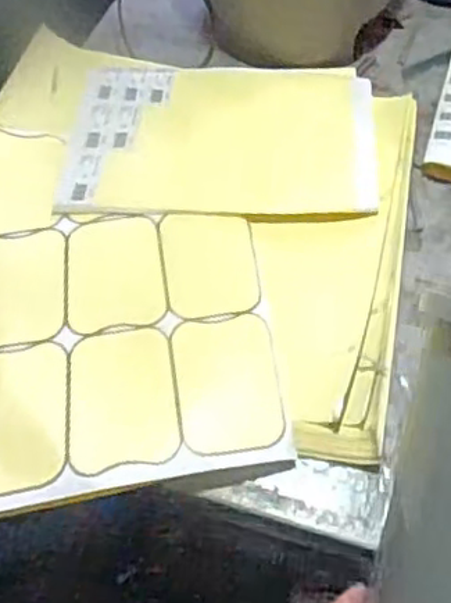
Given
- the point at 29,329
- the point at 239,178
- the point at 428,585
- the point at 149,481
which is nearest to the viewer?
the point at 428,585

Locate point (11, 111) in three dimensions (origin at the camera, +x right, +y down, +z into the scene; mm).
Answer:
(-198, -176, 743)

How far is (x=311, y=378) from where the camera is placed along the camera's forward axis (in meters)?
0.606

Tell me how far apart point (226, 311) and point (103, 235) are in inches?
5.00

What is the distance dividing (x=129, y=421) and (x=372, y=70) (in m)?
0.441

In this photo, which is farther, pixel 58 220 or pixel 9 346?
pixel 58 220

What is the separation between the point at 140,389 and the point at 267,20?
0.403m

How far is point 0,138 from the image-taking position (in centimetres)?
72.1

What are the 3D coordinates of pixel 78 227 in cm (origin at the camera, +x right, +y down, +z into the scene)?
(-12.4, -6.4, 68.8)

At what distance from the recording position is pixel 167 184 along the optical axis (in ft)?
2.294

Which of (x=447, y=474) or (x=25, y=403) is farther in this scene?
(x=25, y=403)

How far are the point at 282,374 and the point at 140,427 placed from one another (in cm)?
10.9

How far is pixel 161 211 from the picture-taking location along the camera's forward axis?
2.261 ft

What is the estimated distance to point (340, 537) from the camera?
0.572 metres

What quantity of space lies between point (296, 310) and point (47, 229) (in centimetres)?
22.2

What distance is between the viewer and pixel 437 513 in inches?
15.76

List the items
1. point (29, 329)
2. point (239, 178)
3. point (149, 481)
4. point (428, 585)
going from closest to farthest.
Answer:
point (428, 585) < point (149, 481) < point (29, 329) < point (239, 178)

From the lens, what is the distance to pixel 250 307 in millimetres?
642

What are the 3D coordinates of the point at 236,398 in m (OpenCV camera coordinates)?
(0.009, 0.069, 0.604)

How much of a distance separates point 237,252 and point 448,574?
0.337m

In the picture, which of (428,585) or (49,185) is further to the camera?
(49,185)

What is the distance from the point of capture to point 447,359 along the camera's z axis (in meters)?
0.405

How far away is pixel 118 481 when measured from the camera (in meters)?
0.571
